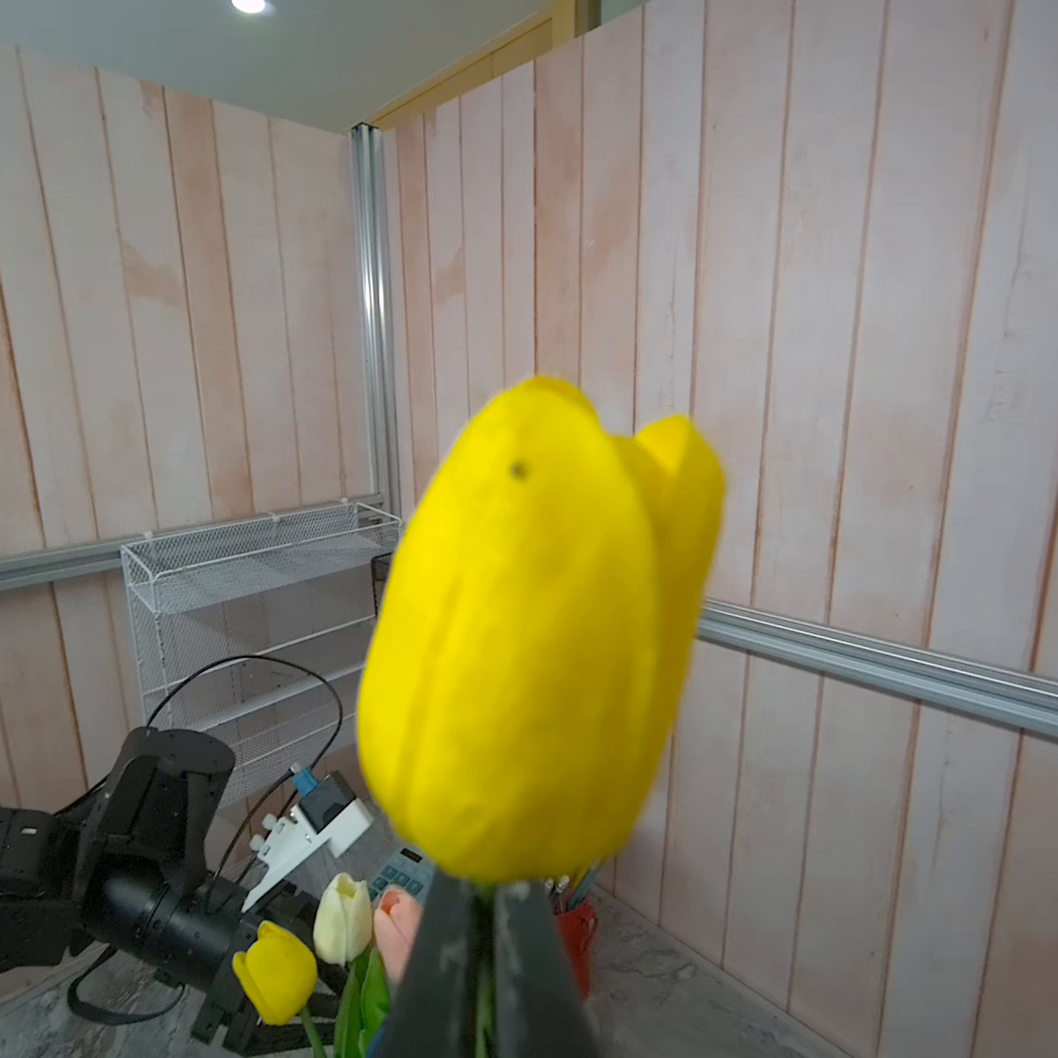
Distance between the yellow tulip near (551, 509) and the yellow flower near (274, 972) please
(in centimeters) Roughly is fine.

I'd say 38cm.

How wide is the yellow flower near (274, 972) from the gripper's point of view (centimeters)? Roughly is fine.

The yellow flower near (274, 972): about 4cm.

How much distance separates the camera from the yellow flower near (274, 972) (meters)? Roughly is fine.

0.33m from the camera.

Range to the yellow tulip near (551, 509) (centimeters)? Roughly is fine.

The depth is 6cm.

